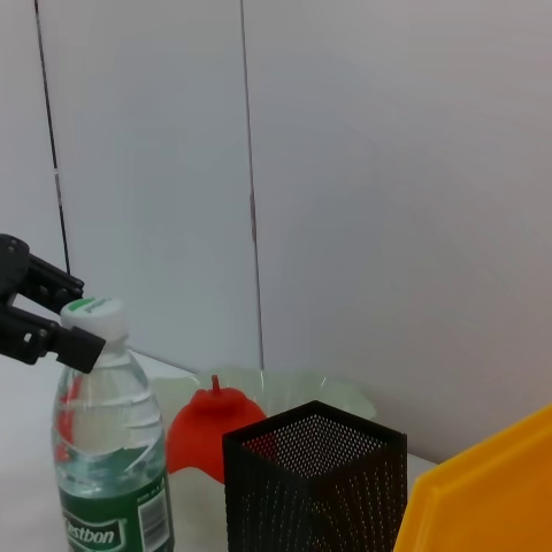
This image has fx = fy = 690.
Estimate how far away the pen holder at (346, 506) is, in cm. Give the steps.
Actual size ≈ 9.5 cm
Edges: (225, 476), (405, 476)
Apparent size = 405 - 225 = 180 px
Distance from the camera = focal length * actual size / apparent size = 690 * 9.5 / 180 = 36.4 cm
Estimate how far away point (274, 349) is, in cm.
70.7
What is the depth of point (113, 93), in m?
0.828
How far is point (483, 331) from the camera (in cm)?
52.5
